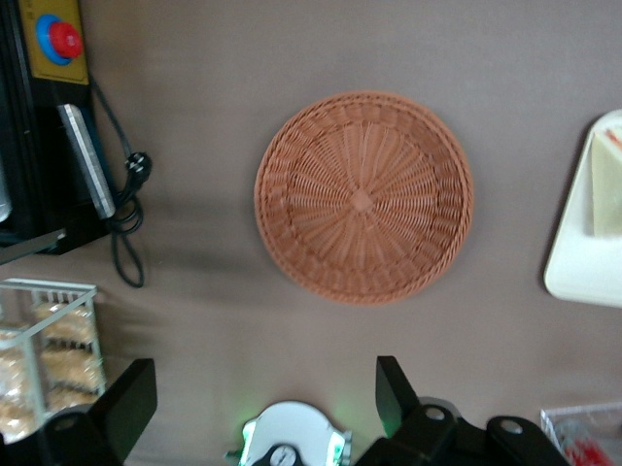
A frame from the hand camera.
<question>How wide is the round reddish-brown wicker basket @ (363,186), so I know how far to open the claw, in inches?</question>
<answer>11.4in.</answer>
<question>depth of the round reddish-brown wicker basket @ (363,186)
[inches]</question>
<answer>21.4in.</answer>
